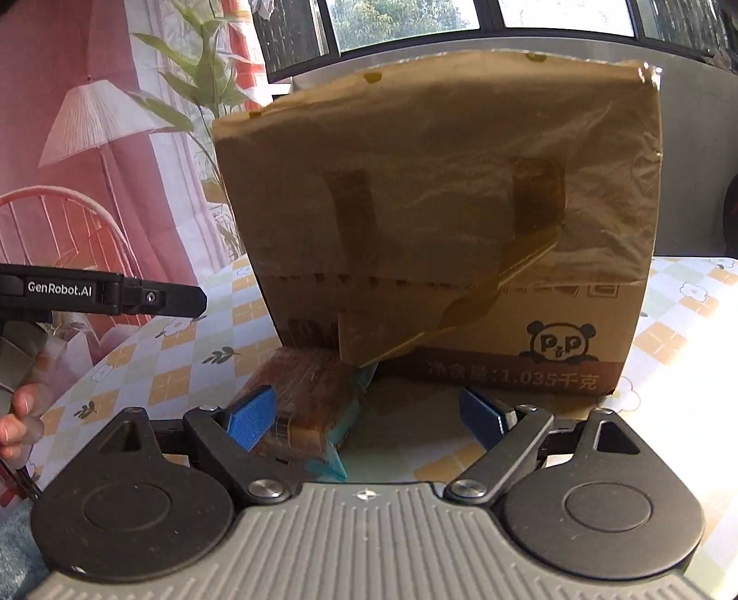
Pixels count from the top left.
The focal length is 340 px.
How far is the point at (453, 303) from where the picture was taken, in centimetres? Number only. 20.0
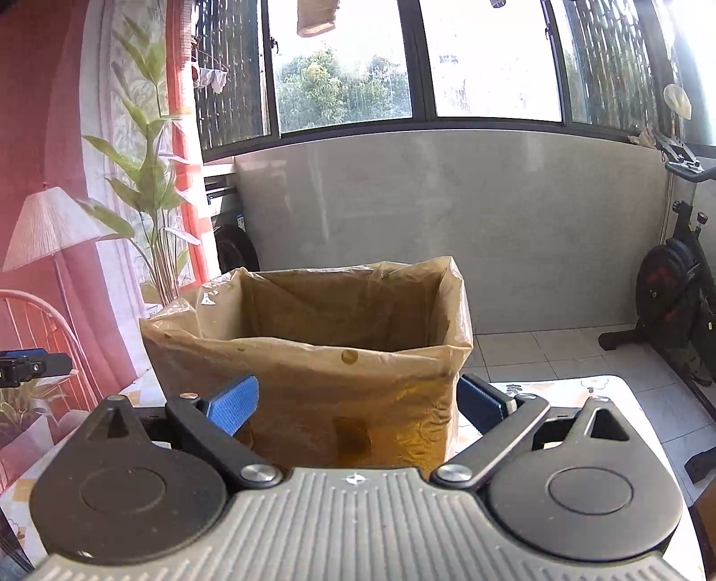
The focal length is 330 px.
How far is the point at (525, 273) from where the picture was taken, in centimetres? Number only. 142.9
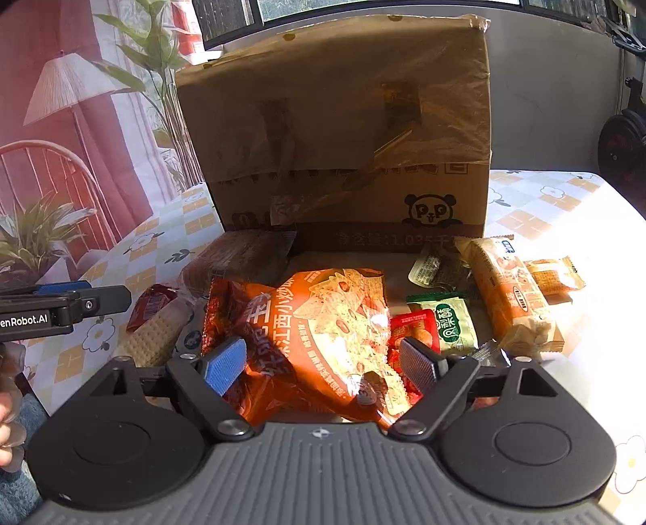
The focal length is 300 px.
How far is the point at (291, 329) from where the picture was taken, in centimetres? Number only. 12.2
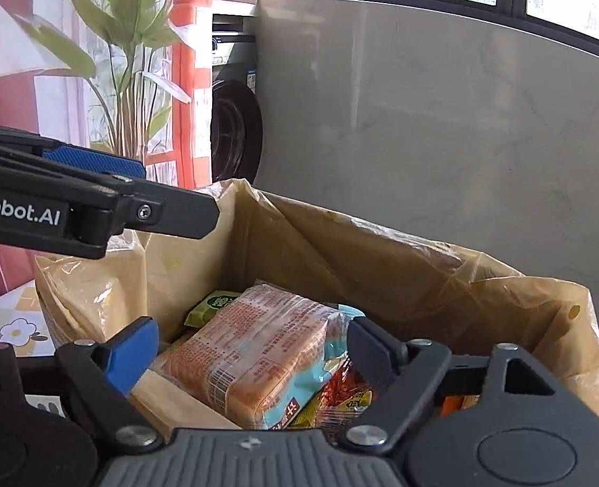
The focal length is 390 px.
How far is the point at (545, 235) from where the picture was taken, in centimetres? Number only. 121.1
